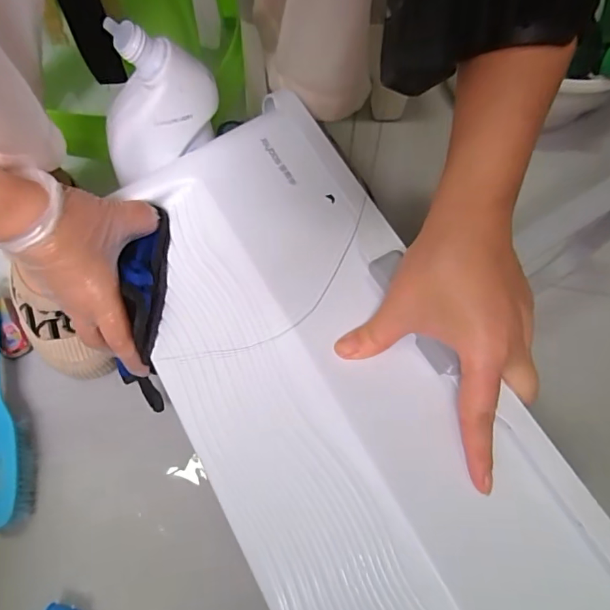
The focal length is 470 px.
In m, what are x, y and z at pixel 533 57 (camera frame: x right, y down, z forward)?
(0.106, -0.114, 0.235)

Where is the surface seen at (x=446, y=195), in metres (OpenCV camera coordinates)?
(0.076, -0.057, 0.262)

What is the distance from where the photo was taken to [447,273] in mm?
256

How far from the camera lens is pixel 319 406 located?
284mm

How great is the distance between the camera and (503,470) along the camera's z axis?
0.858 ft

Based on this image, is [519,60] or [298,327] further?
[298,327]

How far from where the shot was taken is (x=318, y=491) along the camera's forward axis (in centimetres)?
27.4

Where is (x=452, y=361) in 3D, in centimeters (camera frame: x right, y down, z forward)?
(8.7, 3.5, 27.6)

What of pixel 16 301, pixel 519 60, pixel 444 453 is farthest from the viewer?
pixel 16 301

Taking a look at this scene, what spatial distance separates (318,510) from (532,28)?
0.895 ft

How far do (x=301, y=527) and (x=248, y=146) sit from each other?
0.272 meters

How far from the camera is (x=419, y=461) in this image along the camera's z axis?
269 mm

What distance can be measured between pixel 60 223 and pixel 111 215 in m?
0.034

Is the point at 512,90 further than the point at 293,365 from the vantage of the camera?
No

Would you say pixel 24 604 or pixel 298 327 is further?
pixel 24 604

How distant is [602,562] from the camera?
23.9 centimetres

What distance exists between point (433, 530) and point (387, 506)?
28 mm

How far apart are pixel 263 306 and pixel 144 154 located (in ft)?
0.518

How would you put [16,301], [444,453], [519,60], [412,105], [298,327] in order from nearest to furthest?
[519,60]
[444,453]
[298,327]
[16,301]
[412,105]

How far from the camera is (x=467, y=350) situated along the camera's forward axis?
0.253m

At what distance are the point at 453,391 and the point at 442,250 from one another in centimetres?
8.7

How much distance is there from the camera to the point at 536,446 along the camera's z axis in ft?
0.866

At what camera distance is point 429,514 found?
0.257 m
